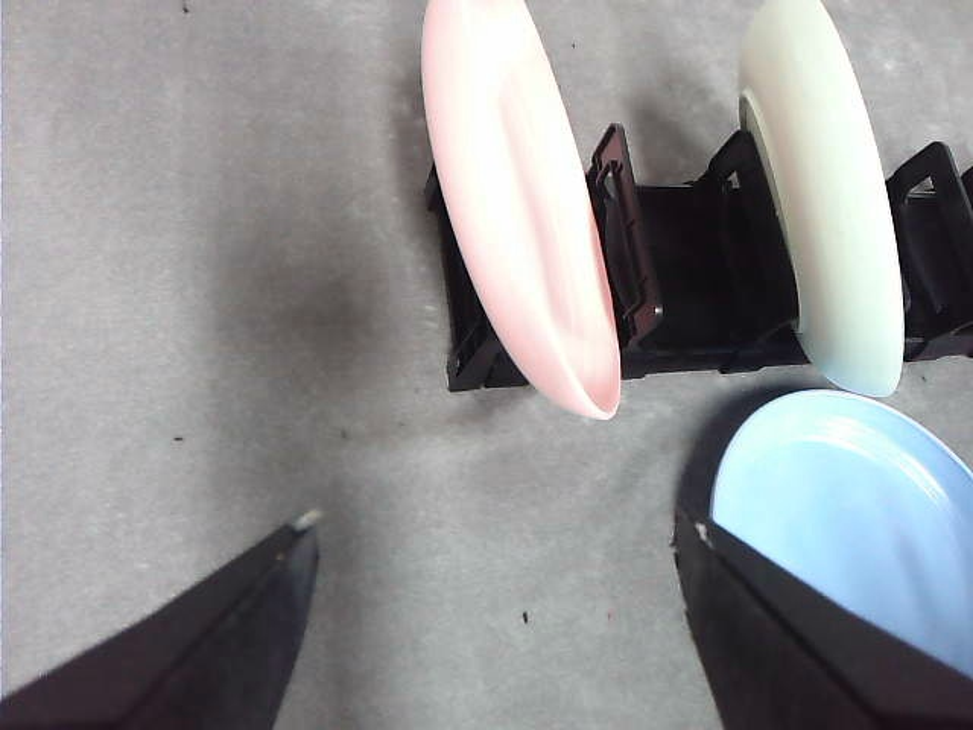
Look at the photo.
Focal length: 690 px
Input: What lateral offset separates the blue plate at 836,485 from the gripper's fingertips? Tell me briefly.
Output: 19 cm to the right, roughly.
Input: Measure the gap from the fingertips to the pink plate at 508,166. Tell me briefly.
Output: Estimated at 14 cm.
Input: From the fingertips, how far forward (along the gripper axis) is the blue plate at 836,485? Tell me briefly.
Output: Roughly 24 cm.
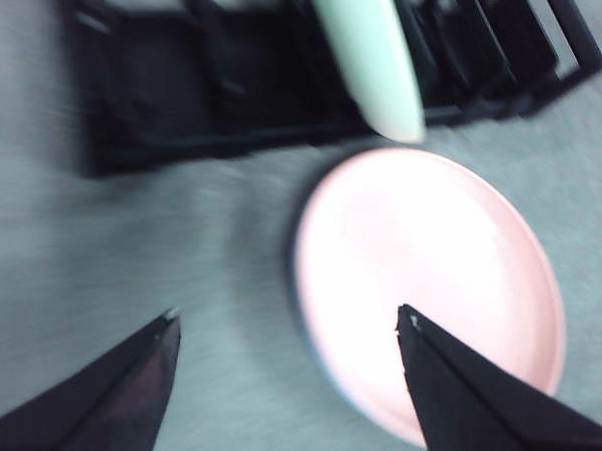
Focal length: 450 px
Input: What lateral offset separates the pink plate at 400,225 from the gripper's fingertips? Tell me briefly.
Output: 8 cm to the right, roughly.
Input: From the fingertips, how far forward (along the gripper axis) is the pink plate? Tell me briefly.
Output: Roughly 21 cm.
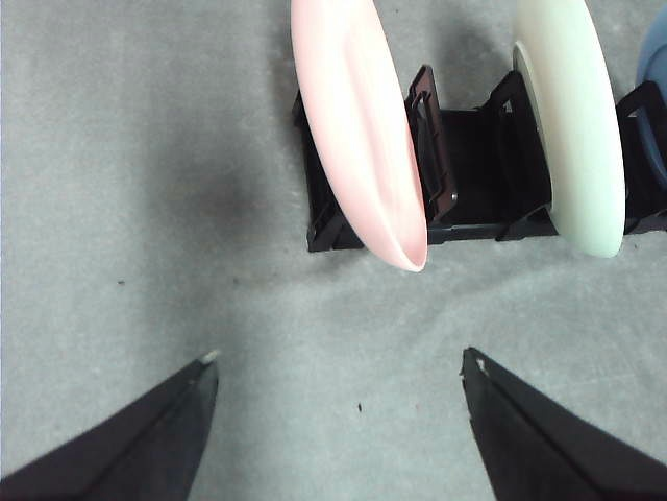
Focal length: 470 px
Input: From the fingertips, how far forward (along the gripper axis) is the pink plate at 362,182? Tell me briefly.
Output: Roughly 11 cm.
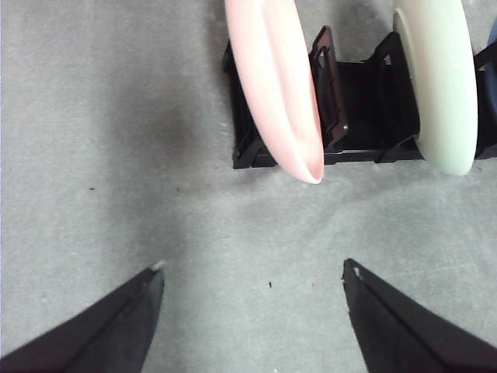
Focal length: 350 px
Input: From the fingertips, how far forward (along the gripper axis) is the pink plate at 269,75? Tell me briefly.
Output: Roughly 11 cm.
